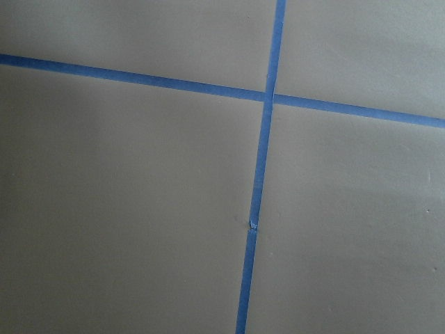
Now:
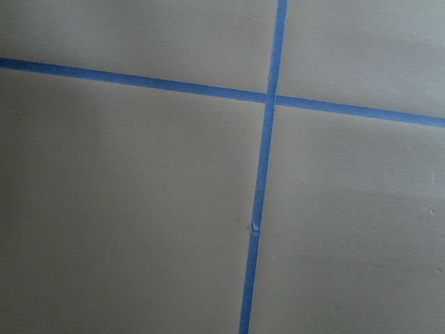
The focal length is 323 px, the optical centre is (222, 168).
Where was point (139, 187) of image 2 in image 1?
[137, 184]
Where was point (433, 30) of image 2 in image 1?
[429, 31]
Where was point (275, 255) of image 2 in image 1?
[273, 253]
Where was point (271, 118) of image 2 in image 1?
[269, 117]
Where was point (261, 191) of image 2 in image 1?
[259, 189]
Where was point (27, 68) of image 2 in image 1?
[26, 64]
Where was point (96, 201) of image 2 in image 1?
[95, 198]
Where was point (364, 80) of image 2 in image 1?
[362, 80]
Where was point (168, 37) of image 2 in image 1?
[167, 35]
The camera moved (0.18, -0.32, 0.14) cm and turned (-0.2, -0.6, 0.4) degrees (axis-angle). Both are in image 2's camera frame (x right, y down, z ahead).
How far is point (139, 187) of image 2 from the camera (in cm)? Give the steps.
Match in image 1: (137, 184)
Lens distortion: small
Without the rotation = (137, 184) rotated by (0.2, 0.6, -0.4) degrees = (141, 183)
Disparity in y = 183 - 187 = -4 px, too small to triangulate
Depth by eye ≈ 32.1 cm
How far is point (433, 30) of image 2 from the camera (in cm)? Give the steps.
Match in image 1: (429, 31)
Lens distortion: small
Without the rotation = (429, 31) rotated by (0.2, 0.6, -0.4) degrees = (433, 27)
Disparity in y = 27 - 30 = -3 px, too small to triangulate
Depth by eye ≈ 34.5 cm
